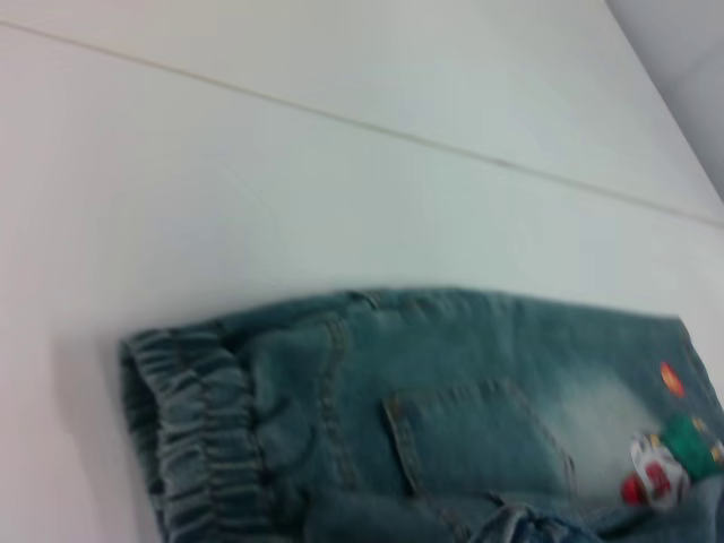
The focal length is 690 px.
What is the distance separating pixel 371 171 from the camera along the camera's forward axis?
436 millimetres

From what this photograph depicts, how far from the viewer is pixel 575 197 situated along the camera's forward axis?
0.610 metres

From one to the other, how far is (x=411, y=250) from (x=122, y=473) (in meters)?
0.223

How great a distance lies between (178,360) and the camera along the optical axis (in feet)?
0.849

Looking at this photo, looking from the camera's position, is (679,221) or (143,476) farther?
(679,221)

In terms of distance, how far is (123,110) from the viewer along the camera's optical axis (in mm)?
336

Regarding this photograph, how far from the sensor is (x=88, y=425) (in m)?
0.250

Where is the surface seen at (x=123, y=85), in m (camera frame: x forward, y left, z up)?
(0.345, 0.114, 0.094)

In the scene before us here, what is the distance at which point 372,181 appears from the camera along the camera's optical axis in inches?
16.96

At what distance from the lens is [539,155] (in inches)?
23.98

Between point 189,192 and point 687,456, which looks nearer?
point 189,192

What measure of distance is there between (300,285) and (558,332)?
20.9 cm

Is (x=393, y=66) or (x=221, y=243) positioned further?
(x=393, y=66)

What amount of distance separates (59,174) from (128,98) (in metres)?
0.065

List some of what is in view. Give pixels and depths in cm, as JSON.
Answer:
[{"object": "shorts", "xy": [453, 430], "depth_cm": 35.7}]

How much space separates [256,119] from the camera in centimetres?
39.4

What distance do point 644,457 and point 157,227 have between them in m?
0.353

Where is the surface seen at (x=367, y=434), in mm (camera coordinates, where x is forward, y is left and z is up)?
(320, -6, -74)
